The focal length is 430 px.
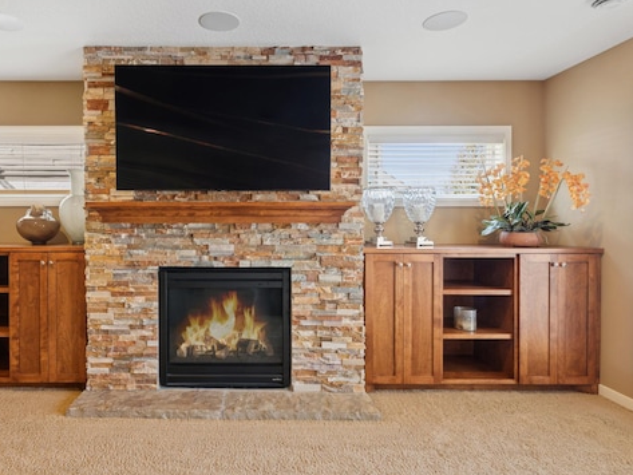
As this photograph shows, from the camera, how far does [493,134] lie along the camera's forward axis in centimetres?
379

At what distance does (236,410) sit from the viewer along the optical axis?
8.69 feet

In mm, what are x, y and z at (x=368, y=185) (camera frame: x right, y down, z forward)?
(437, -452, 3714)

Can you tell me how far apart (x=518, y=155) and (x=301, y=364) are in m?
2.56

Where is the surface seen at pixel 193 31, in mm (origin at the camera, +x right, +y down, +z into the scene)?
(-779, -1297, 2588)

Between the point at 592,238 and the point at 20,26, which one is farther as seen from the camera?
the point at 592,238

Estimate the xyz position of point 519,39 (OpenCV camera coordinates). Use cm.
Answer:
(134, -132, 292)

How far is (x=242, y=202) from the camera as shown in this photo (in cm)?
268

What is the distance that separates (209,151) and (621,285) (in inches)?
115

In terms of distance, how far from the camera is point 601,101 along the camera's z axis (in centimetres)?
319

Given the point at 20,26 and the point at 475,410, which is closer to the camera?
the point at 20,26

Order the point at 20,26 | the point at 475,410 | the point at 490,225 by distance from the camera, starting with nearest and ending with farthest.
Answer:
1. the point at 20,26
2. the point at 475,410
3. the point at 490,225

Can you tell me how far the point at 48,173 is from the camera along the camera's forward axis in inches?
136

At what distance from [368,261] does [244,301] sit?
3.06 feet

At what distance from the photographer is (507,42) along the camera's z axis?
296 centimetres

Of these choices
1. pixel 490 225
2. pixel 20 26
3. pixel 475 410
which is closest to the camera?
pixel 20 26

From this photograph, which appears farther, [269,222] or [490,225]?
[490,225]

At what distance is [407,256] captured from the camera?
10.3ft

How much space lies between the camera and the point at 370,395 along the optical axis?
3.06 meters

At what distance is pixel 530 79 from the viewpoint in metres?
3.75

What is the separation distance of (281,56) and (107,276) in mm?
1929

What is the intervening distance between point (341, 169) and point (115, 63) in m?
1.72

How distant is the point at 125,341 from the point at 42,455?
0.84m
